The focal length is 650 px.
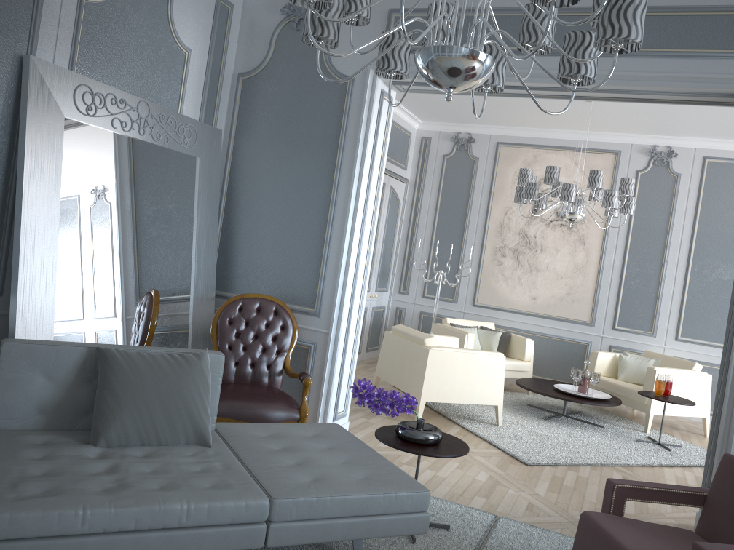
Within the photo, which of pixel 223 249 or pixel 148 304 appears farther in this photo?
pixel 223 249

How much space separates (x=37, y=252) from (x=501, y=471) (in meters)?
2.76

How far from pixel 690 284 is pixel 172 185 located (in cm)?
513

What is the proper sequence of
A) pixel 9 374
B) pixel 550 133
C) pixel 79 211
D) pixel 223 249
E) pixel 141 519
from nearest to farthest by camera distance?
1. pixel 141 519
2. pixel 9 374
3. pixel 79 211
4. pixel 223 249
5. pixel 550 133

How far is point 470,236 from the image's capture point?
23.7ft

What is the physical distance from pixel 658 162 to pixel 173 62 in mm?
4967

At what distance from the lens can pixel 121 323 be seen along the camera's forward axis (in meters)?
3.31

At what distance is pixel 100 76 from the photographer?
3.16m

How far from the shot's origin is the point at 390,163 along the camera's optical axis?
6.91m

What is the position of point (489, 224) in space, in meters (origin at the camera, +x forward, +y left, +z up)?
(7.14, -1.36, 0.56)

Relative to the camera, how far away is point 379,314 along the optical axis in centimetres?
727

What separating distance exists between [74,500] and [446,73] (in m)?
1.56

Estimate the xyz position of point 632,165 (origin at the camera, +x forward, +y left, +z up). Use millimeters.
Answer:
(6601, -2720, 1124)

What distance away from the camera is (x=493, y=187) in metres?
7.13

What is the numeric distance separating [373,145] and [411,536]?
2.18 m

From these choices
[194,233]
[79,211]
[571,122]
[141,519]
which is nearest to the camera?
[141,519]

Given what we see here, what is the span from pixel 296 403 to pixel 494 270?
13.5 ft

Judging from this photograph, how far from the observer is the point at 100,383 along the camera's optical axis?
2.30 m

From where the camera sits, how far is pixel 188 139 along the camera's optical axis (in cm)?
372

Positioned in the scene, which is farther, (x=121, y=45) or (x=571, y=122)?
(x=571, y=122)

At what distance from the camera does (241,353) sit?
3657 millimetres

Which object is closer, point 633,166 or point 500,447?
point 500,447

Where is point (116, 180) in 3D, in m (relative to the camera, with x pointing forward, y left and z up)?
(3.25, 1.26, 0.48)
